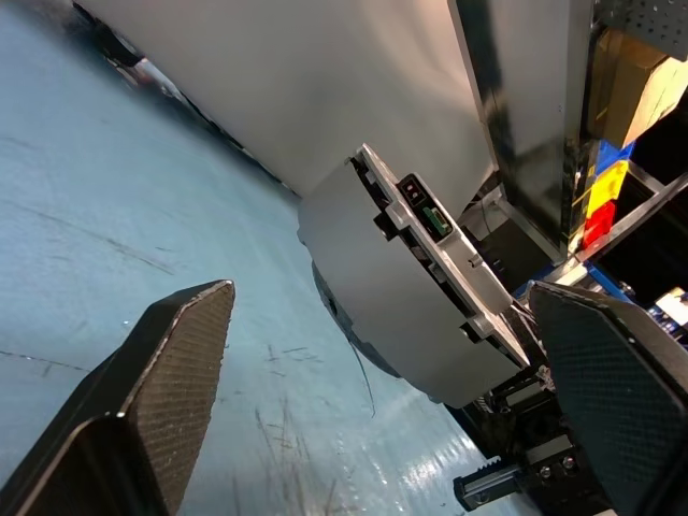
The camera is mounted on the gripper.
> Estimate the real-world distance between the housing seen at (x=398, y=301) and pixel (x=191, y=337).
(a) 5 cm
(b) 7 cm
a
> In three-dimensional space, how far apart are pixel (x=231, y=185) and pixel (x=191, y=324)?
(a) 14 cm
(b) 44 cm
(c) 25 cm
b
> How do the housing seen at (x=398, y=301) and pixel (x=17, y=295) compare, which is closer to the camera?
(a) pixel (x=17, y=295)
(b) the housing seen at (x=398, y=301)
b
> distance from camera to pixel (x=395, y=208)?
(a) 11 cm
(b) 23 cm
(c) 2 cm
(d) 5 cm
a
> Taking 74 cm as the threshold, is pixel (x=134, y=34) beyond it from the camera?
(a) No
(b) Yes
a
